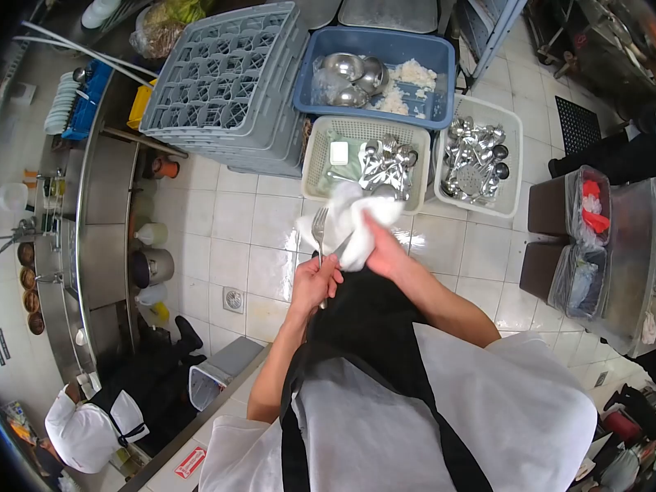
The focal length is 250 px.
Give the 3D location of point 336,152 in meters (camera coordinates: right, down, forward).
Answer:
(0.027, -0.329, 0.849)

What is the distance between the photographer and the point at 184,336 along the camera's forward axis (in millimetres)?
1679

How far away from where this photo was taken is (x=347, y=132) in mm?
853

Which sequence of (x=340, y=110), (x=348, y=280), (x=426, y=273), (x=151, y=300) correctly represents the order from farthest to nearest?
(x=151, y=300)
(x=340, y=110)
(x=348, y=280)
(x=426, y=273)

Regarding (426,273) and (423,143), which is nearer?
(426,273)

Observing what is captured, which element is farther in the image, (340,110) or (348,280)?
(340,110)

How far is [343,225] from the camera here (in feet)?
1.68

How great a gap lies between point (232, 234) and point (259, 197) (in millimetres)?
310

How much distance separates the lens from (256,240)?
150.2 cm

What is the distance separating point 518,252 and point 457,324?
1198 millimetres

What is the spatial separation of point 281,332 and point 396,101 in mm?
866

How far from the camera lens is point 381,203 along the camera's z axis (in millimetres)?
480

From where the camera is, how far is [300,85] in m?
0.72

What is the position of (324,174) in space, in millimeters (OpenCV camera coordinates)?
(-15, -255, 885)

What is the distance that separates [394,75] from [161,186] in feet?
5.92

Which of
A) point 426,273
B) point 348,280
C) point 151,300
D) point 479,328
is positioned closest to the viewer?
point 479,328

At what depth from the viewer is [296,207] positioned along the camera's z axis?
1.41 m

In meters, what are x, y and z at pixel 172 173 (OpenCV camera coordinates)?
(-1.174, -0.533, 1.593)

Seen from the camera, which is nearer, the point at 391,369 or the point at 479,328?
the point at 391,369

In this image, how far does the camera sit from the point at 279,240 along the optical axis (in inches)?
57.35

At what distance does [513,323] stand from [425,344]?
1.43 meters

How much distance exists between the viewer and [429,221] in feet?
4.22

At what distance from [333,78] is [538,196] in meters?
1.23
